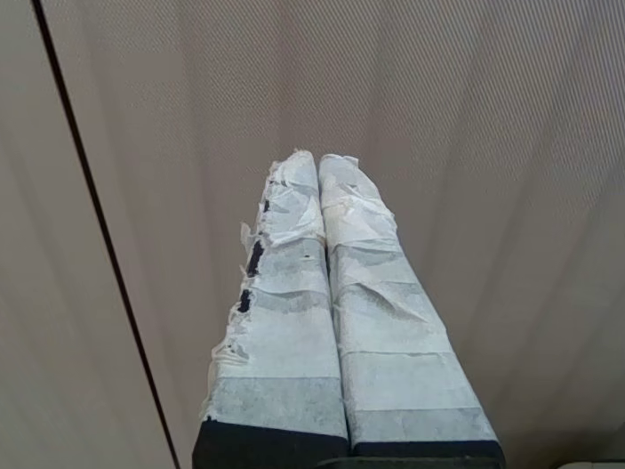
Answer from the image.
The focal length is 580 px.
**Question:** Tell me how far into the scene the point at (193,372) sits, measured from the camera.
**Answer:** 417 millimetres

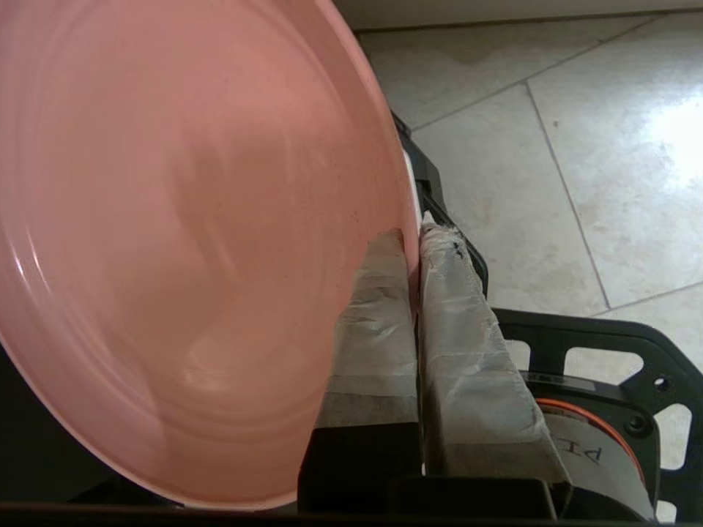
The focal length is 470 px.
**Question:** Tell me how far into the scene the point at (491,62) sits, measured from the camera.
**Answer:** 593 millimetres

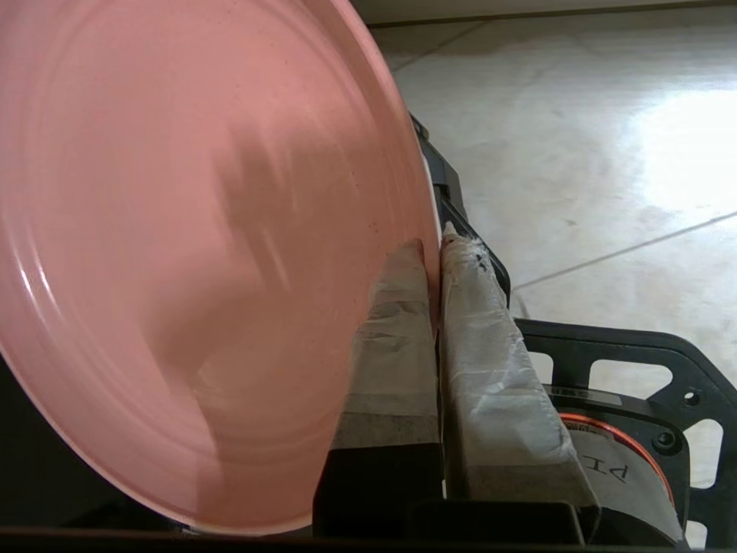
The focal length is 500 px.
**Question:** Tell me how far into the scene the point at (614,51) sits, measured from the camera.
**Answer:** 546 millimetres

